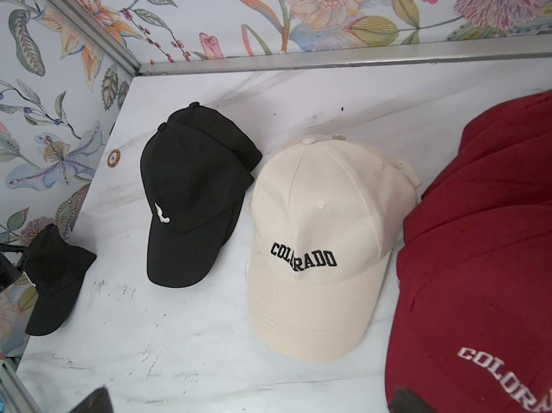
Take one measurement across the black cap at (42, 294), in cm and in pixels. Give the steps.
Real size ≈ 20.3 cm
Edges: (25, 331), (66, 243)
Size in the image = √((66 − 25)² + (331 − 243)²) = 97 px
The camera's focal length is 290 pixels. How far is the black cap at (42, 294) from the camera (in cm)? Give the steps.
Distance from the camera = focal length × real size ÷ size in the image = 290 × 20.3 ÷ 97 = 60.7 cm
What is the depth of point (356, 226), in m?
0.273
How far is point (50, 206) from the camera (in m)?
0.674
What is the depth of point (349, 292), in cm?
31.4
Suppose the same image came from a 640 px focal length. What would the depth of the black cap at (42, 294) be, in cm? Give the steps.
Distance from the camera = focal length × real size ÷ size in the image = 640 × 20.3 ÷ 97 = 133.9 cm
